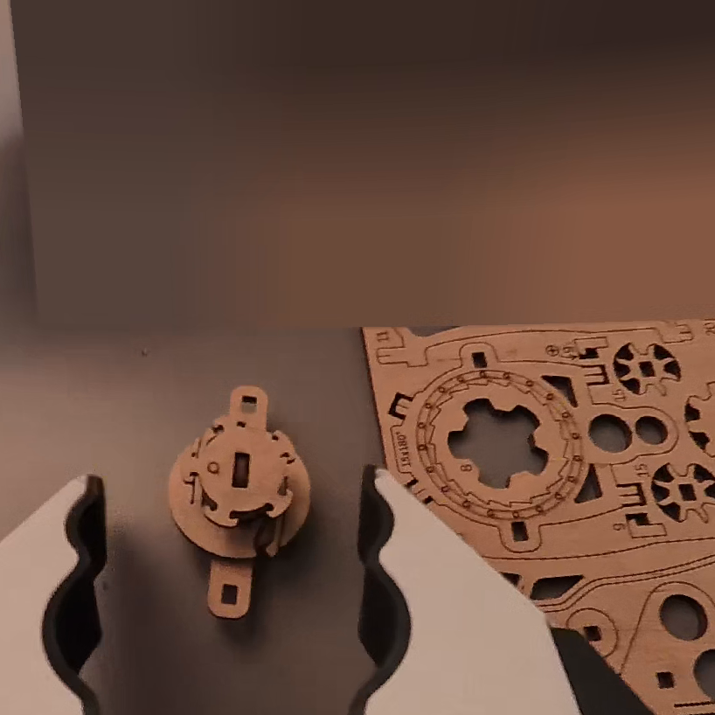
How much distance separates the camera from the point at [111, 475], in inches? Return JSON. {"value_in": 6.3}
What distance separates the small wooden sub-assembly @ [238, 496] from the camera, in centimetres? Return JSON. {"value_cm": 13.6}
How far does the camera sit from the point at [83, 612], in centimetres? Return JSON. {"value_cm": 9.4}
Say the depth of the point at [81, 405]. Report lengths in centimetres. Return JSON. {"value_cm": 16.8}
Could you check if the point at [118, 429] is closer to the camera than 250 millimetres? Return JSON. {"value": true}
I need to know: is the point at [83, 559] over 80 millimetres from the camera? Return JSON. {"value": true}
